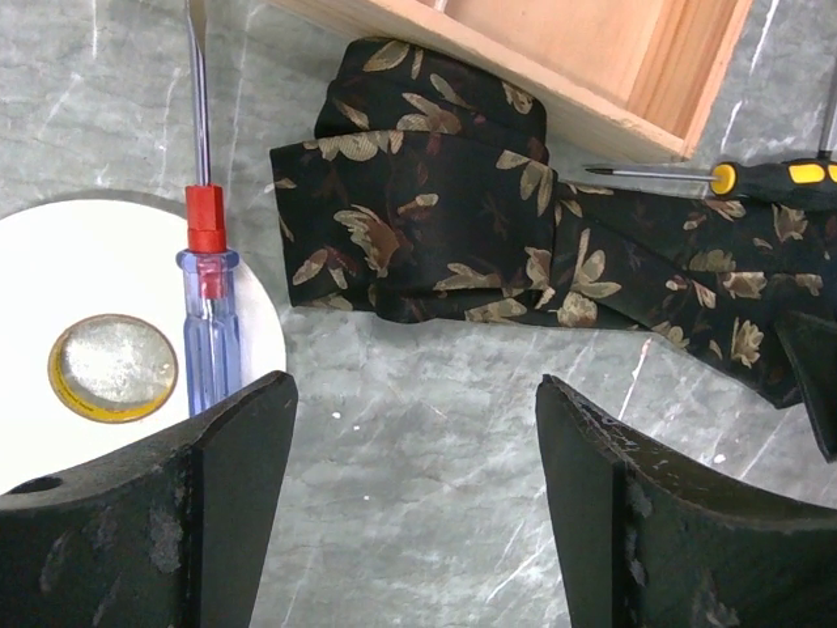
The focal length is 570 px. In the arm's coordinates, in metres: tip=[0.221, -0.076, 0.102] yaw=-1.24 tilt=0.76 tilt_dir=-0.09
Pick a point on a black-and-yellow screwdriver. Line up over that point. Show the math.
Black-and-yellow screwdriver: at (806, 183)
Going straight down, the gripper lands at: (339, 315)
Gap right in the picture ≈ 0.226 m
Gap up in the picture ≈ 0.059 m
Picture right, in the arm's axes = (cos(yaw), sin(yaw)) = (cos(-1.24), sin(-1.24)) = (0.325, -0.946)
Picture up, in the arm's axes = (-sin(yaw), cos(yaw)) = (0.946, 0.325)
Move = gap right × picture right + gap up × picture up = 0.226 × (0.325, -0.946) + 0.059 × (0.946, 0.325) = (0.129, -0.195) m
Target = tip + move = (0.221, -0.076) + (0.129, -0.195) = (0.350, -0.271) m
Distance to move = √(0.129² + (-0.195)²) = 0.234 m
Lined up to begin with (within 0.02 m)? 0.234 ≥ 0.02, so no
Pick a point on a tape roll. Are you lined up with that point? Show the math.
Tape roll: at (43, 336)
Going straight down, the gripper lands at: (339, 315)
Gap right in the picture ≈ -0.105 m
Gap up in the picture ≈ 0.000 m
Picture right, in the arm's axes = (cos(yaw), sin(yaw)) = (cos(-1.24), sin(-1.24)) = (0.325, -0.946)
Picture up, in the arm's axes = (-sin(yaw), cos(yaw)) = (0.946, 0.325)
Move = gap right × picture right + gap up × picture up = -0.105 × (0.325, -0.946) + 0.000 × (0.946, 0.325) = (-0.034, 0.099) m
Target = tip + move = (0.221, -0.076) + (-0.034, 0.099) = (0.187, 0.023) m
Distance to move = √((-0.034)² + 0.099²) = 0.105 m
Lined up (within 0.02 m)? 0.105 ≥ 0.02, so no
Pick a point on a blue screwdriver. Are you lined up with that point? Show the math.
Blue screwdriver: at (208, 261)
Going straight down, the gripper lands at: (339, 315)
Gap right in the picture ≈ -0.049 m
Gap up in the picture ≈ 0.027 m
Picture right, in the arm's axes = (cos(yaw), sin(yaw)) = (cos(-1.24), sin(-1.24)) = (0.325, -0.946)
Picture up, in the arm's axes = (-sin(yaw), cos(yaw)) = (0.946, 0.325)
Move = gap right × picture right + gap up × picture up = -0.049 × (0.325, -0.946) + 0.027 × (0.946, 0.325) = (0.010, 0.055) m
Target = tip + move = (0.221, -0.076) + (0.010, 0.055) = (0.231, -0.021) m
Distance to move = √(0.010² + 0.055²) = 0.056 m
Lined up (within 0.02 m)? 0.056 ≥ 0.02, so no
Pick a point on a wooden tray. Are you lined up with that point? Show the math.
Wooden tray: at (616, 59)
Going straight down, the gripper lands at: (339, 315)
Gap right in the picture ≈ 0.123 m
Gap up in the picture ≈ 0.110 m
Picture right, in the arm's axes = (cos(yaw), sin(yaw)) = (cos(-1.24), sin(-1.24)) = (0.325, -0.946)
Picture up, in the arm's axes = (-sin(yaw), cos(yaw)) = (0.946, 0.325)
Move = gap right × picture right + gap up × picture up = 0.123 × (0.325, -0.946) + 0.110 × (0.946, 0.325) = (0.144, -0.081) m
Target = tip + move = (0.221, -0.076) + (0.144, -0.081) = (0.365, -0.157) m
Distance to move = √(0.144² + (-0.081)²) = 0.165 m
Lined up (within 0.02 m)? 0.165 ≥ 0.02, so no
